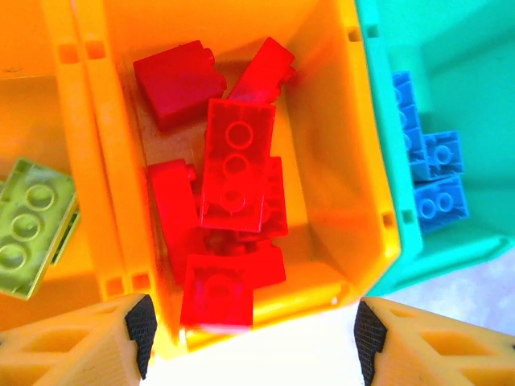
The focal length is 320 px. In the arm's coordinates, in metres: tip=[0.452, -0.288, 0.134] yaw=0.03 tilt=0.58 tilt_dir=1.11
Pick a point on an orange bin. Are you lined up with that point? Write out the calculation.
Orange bin: at (340, 245)
Going straight down, the gripper lands at: (219, 274)
Offset right in the picture: about 0.074 m
Offset up in the picture: about 0.010 m
Picture right, in the arm's axes = (cos(yaw), sin(yaw)) = (cos(0.03), sin(0.03)) = (1.000, 0.030)
Picture up, in the arm's axes = (-sin(yaw), cos(yaw)) = (-0.030, 1.000)
Move = offset right * picture right + offset up * picture up = 0.074 * (1.000, 0.030) + 0.010 * (-0.030, 1.000) = (0.074, 0.012) m
Goal = tip + move = (0.452, -0.288) + (0.074, 0.012) = (0.526, -0.276) m
Length of the move = sqrt(0.074^2 + 0.012^2) = 0.075 m
Lined up (within 0.02 m)? 0.075 >= 0.02, so no
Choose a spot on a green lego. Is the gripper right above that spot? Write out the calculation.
Green lego: at (38, 197)
Going straight down, the gripper lands at: (219, 274)
Offset right in the picture: about -0.086 m
Offset up in the picture: about 0.037 m
Picture right, in the arm's axes = (cos(yaw), sin(yaw)) = (cos(0.03), sin(0.03)) = (1.000, 0.030)
Picture up, in the arm's axes = (-sin(yaw), cos(yaw)) = (-0.030, 1.000)
Move = offset right * picture right + offset up * picture up = -0.086 * (1.000, 0.030) + 0.037 * (-0.030, 1.000) = (-0.087, 0.034) m
Goal = tip + move = (0.452, -0.288) + (-0.087, 0.034) = (0.365, -0.254) m
Length of the move = sqrt((-0.087)^2 + 0.034^2) = 0.093 m
Lined up (within 0.02 m)? 0.093 >= 0.02, so no
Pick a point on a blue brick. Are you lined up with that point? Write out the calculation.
Blue brick: at (440, 200)
Going straight down, the gripper lands at: (219, 274)
Offset right in the picture: about 0.168 m
Offset up in the picture: about 0.038 m
Picture right, in the arm's axes = (cos(yaw), sin(yaw)) = (cos(0.03), sin(0.03)) = (1.000, 0.030)
Picture up, in the arm's axes = (-sin(yaw), cos(yaw)) = (-0.030, 1.000)
Move = offset right * picture right + offset up * picture up = 0.168 * (1.000, 0.030) + 0.038 * (-0.030, 1.000) = (0.167, 0.043) m
Goal = tip + move = (0.452, -0.288) + (0.167, 0.043) = (0.619, -0.245) m
Length of the move = sqrt(0.167^2 + 0.043^2) = 0.172 m
Lined up (within 0.02 m)? 0.172 >= 0.02, so no
